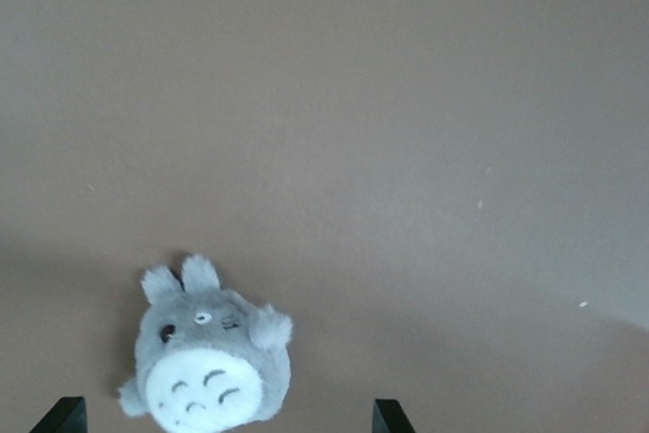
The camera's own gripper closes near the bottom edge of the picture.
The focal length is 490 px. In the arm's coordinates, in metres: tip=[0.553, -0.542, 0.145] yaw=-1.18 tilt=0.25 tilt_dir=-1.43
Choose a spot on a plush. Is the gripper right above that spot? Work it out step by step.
Plush: at (213, 363)
Going straight down, the gripper lands at: (201, 349)
Error right in the image ≈ 0.005 m
Error up in the image ≈ -0.006 m
Image right, in the arm's axes = (cos(yaw), sin(yaw)) = (cos(-1.18), sin(-1.18)) = (0.381, -0.925)
Image up, in the arm's axes = (-sin(yaw), cos(yaw)) = (0.925, 0.381)
Move = error right × image right + error up × image up = 0.005 × (0.381, -0.925) + (-0.006) × (0.925, 0.381) = (-0.004, -0.007) m
Goal = tip + move = (0.553, -0.542) + (-0.004, -0.007) = (0.549, -0.549) m
Length of the move = √((-0.004)² + (-0.007)²) = 0.008 m
Lined up (within 0.02 m)? 0.008 < 0.02, so yes
